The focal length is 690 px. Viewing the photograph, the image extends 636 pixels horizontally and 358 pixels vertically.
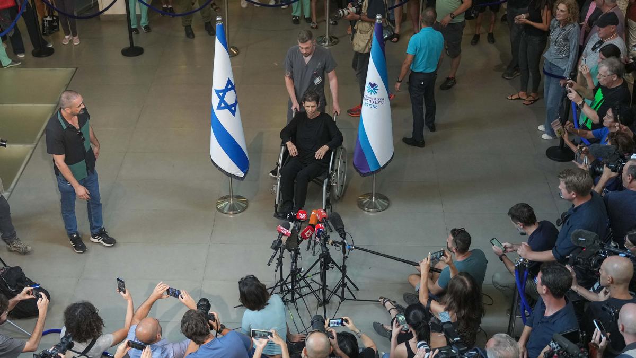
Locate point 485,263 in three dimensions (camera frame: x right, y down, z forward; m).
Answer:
(1.17, 0.59, 4.82)

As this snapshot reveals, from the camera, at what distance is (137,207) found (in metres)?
6.36

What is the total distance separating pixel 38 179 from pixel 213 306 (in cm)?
257

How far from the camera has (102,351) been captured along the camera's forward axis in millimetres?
4238

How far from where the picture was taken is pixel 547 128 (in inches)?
289

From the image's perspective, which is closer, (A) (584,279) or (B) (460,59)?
(A) (584,279)

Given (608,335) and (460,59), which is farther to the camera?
(460,59)

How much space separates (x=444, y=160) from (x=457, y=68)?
200 cm

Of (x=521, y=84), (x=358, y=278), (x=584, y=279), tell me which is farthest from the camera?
(x=521, y=84)

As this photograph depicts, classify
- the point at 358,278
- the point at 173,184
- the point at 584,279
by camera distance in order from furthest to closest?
the point at 173,184, the point at 358,278, the point at 584,279

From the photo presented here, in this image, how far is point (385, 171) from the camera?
6.85 metres

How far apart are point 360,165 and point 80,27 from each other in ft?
18.5

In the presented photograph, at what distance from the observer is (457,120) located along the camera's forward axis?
7.67m

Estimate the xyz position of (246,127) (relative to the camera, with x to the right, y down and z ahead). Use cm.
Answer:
(-78, -57, 753)

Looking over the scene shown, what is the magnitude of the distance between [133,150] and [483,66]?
4.51m

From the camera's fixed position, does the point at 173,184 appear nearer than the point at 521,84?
Yes

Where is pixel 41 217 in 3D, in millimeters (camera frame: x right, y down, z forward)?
(-2505, 345, 6230)

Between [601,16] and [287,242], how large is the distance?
12.1ft

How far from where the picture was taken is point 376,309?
17.3 ft

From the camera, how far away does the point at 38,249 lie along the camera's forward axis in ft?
19.2

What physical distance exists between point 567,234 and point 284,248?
193 centimetres

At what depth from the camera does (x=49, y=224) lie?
6.14 meters

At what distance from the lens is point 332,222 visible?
4930 millimetres
